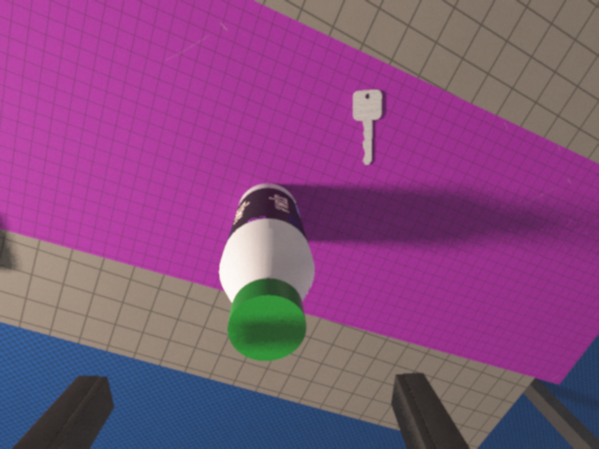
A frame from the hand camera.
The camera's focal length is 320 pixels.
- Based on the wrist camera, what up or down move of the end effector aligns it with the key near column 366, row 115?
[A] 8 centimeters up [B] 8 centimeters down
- A
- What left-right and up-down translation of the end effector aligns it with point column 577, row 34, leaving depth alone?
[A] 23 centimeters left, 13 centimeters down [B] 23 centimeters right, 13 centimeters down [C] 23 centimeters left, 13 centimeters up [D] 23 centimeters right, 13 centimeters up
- D
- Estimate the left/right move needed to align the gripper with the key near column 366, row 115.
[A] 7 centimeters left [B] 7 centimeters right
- B
